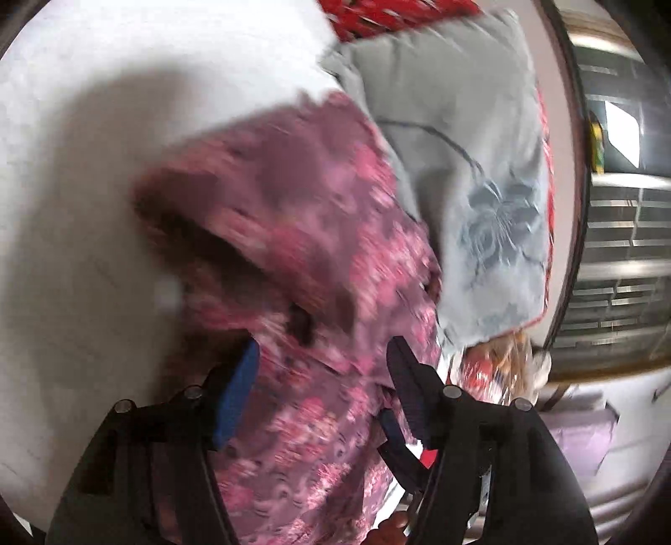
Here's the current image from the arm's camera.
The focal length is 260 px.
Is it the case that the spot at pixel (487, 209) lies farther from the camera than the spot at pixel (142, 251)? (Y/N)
Y

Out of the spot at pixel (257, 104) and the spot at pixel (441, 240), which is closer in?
Checking the spot at pixel (257, 104) against the spot at pixel (441, 240), the one with less depth is the spot at pixel (257, 104).

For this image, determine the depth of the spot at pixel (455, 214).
The camera is separated from the spot at pixel (455, 214) by 30.7 cm.

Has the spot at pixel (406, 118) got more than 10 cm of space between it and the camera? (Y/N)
Y

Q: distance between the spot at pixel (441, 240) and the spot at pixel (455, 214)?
In the real scene, the spot at pixel (441, 240) and the spot at pixel (455, 214) are separated by 4.6 cm, point to point.

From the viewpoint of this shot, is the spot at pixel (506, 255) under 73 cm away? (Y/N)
Y

